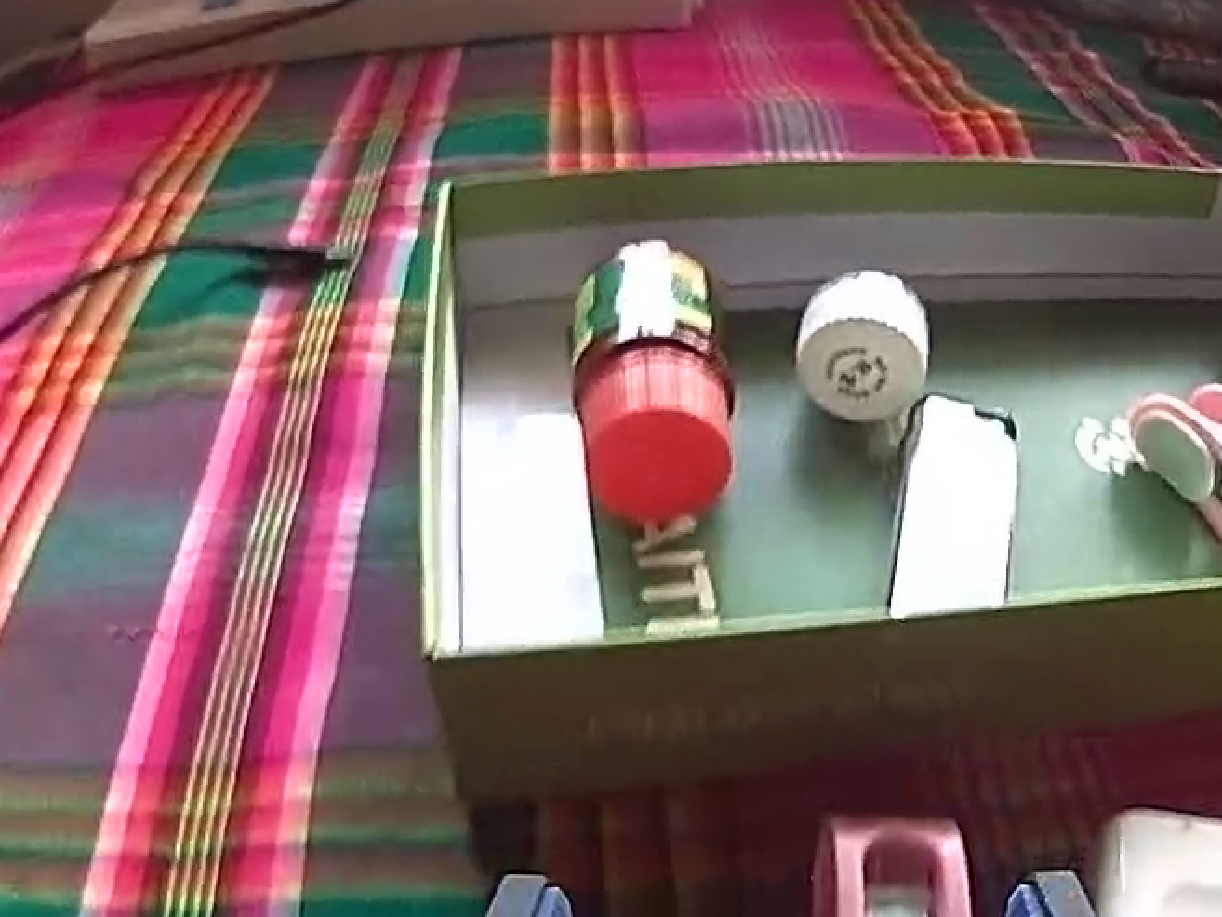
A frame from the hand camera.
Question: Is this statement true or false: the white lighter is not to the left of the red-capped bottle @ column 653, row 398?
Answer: True.

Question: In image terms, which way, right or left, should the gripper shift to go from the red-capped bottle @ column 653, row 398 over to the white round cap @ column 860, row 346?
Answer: Right.

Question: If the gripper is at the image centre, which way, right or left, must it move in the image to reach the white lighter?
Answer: Right.

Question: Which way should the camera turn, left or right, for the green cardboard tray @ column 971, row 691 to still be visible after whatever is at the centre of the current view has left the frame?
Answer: Right.

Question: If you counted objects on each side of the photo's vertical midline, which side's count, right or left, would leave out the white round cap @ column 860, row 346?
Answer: Left.

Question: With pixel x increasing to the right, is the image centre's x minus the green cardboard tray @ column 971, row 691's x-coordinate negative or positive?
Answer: Negative.

